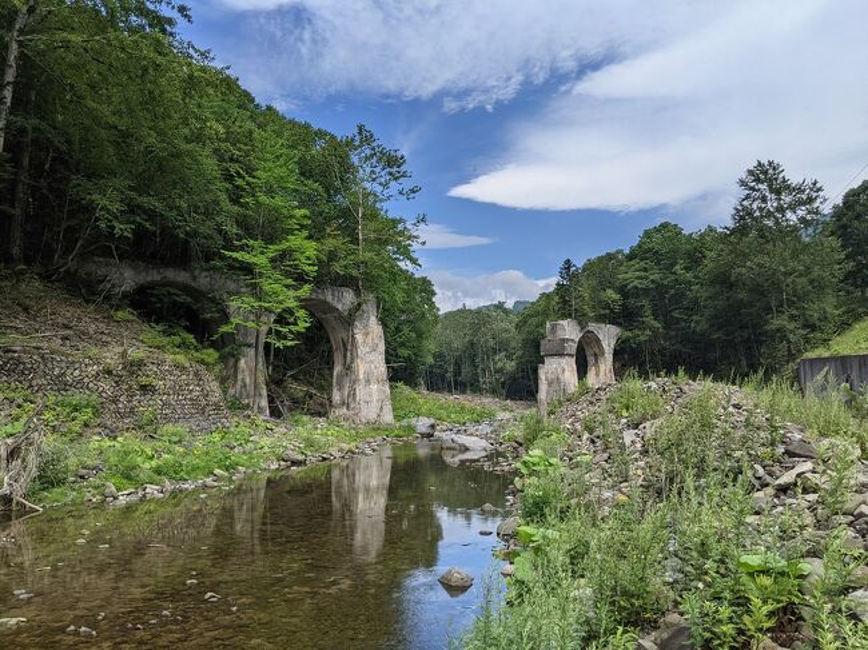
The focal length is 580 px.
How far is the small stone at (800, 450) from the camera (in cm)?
695.3
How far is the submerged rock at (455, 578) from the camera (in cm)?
596.9
